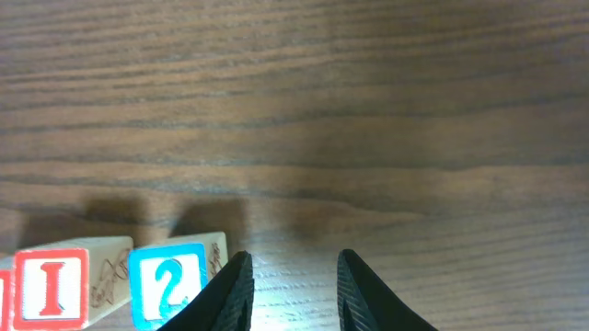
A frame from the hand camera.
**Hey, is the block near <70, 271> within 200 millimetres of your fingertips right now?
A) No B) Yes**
B

